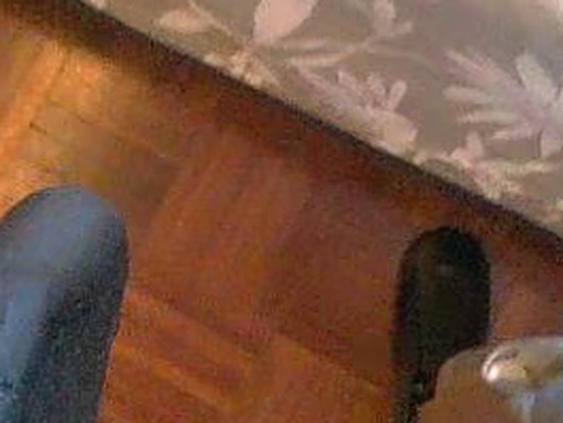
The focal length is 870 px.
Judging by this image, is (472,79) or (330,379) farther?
(330,379)

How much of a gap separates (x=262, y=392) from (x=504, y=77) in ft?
1.399

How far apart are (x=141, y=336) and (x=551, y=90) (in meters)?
0.458

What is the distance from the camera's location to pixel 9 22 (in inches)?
27.43

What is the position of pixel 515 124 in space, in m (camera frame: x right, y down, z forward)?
(0.098, -0.036, 0.354)

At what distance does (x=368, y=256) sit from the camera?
67.9cm

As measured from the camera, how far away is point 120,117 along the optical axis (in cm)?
68.8

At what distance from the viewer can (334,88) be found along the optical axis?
16.34 inches

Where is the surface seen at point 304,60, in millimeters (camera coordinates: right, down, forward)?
(10, -71, 401)

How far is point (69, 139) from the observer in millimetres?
690

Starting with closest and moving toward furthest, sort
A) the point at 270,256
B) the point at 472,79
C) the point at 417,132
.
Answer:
1. the point at 472,79
2. the point at 417,132
3. the point at 270,256

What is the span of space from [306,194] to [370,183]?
52 mm

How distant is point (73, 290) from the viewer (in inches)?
3.11

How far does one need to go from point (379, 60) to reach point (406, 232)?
1.087 ft

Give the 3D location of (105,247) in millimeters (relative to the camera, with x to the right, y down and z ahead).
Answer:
(-20, 4, 93)

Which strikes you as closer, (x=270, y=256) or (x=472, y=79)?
(x=472, y=79)

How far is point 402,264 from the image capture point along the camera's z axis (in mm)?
675

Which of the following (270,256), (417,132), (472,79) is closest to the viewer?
(472,79)

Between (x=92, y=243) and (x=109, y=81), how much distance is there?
2.035 ft

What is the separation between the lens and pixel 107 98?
689mm

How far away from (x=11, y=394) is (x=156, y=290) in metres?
0.632

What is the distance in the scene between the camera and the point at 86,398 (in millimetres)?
86
